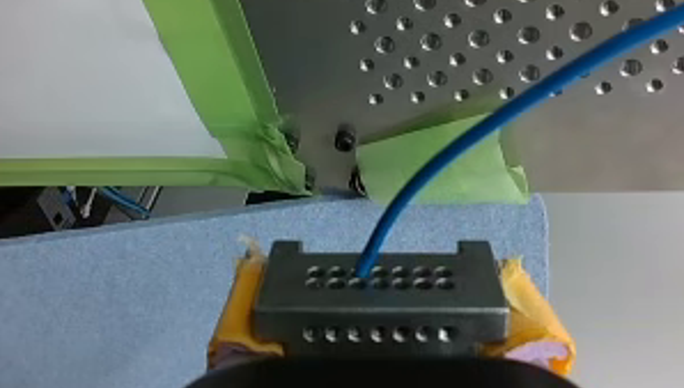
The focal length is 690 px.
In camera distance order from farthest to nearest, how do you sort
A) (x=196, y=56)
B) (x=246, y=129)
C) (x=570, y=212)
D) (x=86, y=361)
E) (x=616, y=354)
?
(x=616, y=354) → (x=570, y=212) → (x=86, y=361) → (x=246, y=129) → (x=196, y=56)

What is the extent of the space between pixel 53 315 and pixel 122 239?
7.9cm

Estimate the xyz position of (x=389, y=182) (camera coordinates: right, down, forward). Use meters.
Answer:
(0.024, -0.006, 0.345)

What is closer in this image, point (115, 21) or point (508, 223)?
point (115, 21)

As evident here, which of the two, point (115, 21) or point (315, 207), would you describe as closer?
point (115, 21)

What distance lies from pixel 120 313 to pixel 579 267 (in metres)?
0.495

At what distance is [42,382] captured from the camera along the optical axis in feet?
1.537

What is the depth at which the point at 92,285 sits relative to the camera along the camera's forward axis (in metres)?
0.415

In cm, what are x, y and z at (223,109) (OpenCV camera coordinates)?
(-5.9, -4.2, 34.7)

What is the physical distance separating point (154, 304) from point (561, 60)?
27.4 centimetres

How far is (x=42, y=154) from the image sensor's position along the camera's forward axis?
408 millimetres

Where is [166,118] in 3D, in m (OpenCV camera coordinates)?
(-0.091, -0.039, 0.362)

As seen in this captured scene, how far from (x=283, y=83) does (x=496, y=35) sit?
0.102 metres

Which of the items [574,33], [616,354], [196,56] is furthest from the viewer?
[616,354]

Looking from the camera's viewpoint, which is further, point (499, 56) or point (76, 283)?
point (76, 283)

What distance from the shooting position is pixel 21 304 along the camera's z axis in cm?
42.5

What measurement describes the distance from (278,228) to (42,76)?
14.3cm

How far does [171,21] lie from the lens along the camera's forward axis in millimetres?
310

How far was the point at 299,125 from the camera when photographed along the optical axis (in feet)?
1.131

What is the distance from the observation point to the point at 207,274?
0.409m

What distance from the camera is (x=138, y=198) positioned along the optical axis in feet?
3.411

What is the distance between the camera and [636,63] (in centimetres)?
28.2

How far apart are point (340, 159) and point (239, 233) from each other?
7.9cm
